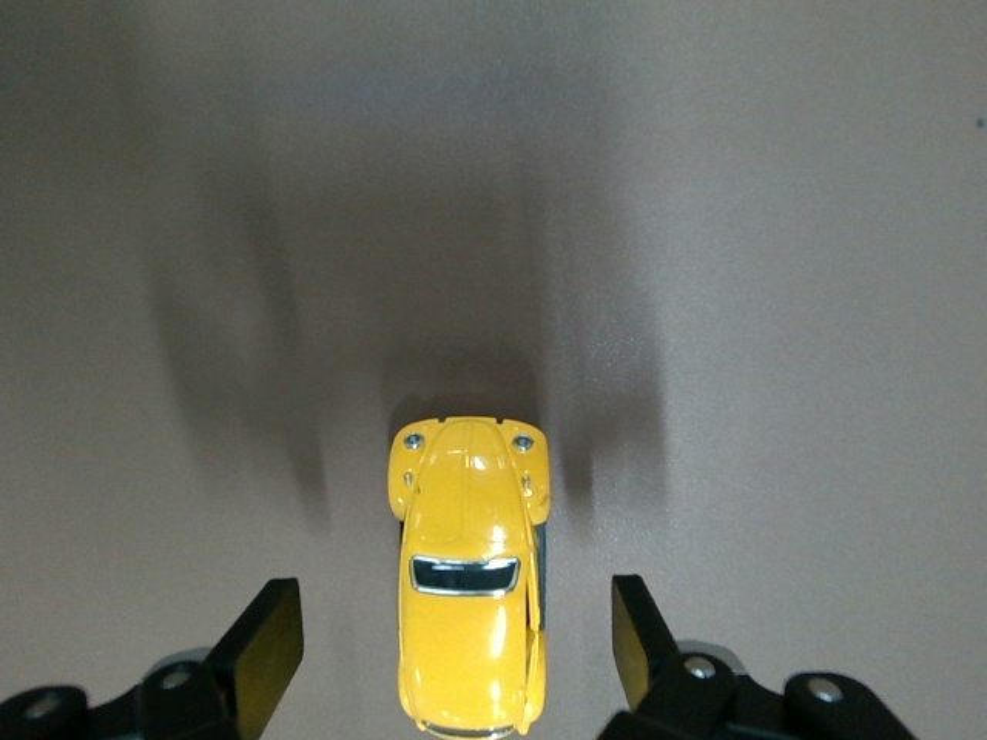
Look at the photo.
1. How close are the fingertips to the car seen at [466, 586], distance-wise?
Close to 2.1 cm.
